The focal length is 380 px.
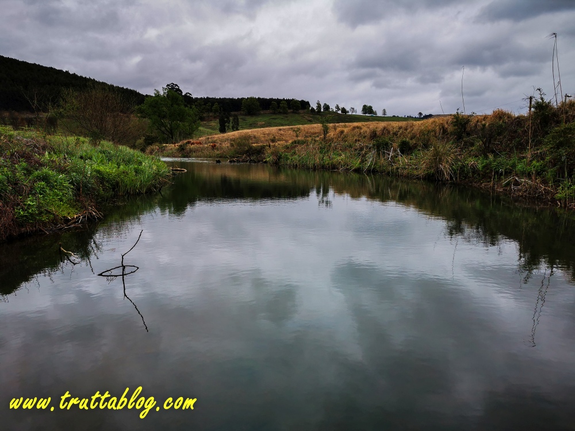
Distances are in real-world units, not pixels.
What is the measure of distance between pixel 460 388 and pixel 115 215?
1038 centimetres

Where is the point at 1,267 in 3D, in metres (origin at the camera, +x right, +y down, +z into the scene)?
(-5.07, 0.92, 6.68)

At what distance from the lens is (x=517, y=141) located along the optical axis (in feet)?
63.2

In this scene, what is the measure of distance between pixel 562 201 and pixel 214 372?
1335 cm

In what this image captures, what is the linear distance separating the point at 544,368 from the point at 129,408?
4042 mm

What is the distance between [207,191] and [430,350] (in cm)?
1501

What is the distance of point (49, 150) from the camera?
1195cm

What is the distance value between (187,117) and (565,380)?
7051 cm

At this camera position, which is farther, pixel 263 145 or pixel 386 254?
pixel 263 145

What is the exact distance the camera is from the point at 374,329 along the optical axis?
15.1 ft

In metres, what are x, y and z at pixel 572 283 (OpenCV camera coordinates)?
(4.61, 1.10, 6.11)

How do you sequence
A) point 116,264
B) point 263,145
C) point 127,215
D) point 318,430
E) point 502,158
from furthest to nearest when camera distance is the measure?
point 263,145
point 502,158
point 127,215
point 116,264
point 318,430

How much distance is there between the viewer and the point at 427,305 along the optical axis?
527cm

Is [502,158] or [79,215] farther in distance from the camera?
[502,158]

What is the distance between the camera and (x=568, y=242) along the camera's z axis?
8.47m

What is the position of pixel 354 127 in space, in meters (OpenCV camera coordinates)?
(6.89, -9.08, 38.81)

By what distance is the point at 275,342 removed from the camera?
14.1ft

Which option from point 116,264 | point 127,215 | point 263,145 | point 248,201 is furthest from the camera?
point 263,145

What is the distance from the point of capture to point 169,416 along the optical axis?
3.22 meters

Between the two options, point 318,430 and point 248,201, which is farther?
point 248,201

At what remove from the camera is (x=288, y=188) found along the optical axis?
19.0m

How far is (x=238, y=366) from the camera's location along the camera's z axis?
3840 mm

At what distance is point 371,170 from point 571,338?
2253 centimetres
